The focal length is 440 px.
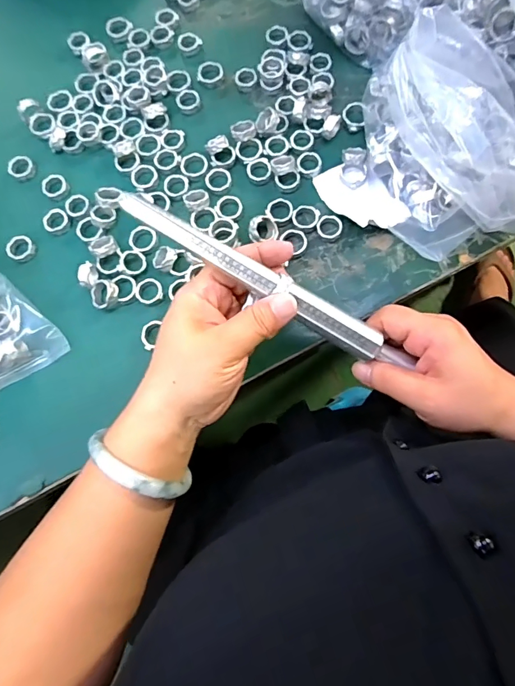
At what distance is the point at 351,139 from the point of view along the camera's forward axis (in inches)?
14.35

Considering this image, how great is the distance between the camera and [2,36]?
42.3cm

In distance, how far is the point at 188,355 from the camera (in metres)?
0.250

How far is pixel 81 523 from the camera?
26.7 centimetres

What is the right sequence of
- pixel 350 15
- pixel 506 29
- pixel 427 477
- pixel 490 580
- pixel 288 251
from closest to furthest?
pixel 490 580 < pixel 427 477 < pixel 288 251 < pixel 506 29 < pixel 350 15

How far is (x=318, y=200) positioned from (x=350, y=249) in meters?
0.051

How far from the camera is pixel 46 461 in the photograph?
333 millimetres

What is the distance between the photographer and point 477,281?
962 millimetres

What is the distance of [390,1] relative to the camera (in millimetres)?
341

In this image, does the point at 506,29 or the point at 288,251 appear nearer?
the point at 288,251

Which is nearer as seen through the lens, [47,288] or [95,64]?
[47,288]

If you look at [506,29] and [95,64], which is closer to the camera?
[506,29]

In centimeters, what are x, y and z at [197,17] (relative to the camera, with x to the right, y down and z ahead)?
(-5.8, -31.8, 41.0)

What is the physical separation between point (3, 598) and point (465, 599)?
0.242 meters

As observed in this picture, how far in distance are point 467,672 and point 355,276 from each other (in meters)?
0.252

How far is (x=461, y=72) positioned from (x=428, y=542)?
0.326 m

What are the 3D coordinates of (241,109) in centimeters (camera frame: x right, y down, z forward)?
(-1.4, -21.5, 38.7)

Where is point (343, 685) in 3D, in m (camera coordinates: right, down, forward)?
(0.029, 0.113, 0.150)

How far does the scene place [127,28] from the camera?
407 millimetres

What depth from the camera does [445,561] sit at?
0.563 ft

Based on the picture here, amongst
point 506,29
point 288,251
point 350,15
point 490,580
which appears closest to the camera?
point 490,580

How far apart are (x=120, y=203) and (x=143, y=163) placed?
4.2 cm

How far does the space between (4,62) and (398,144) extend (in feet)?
1.239
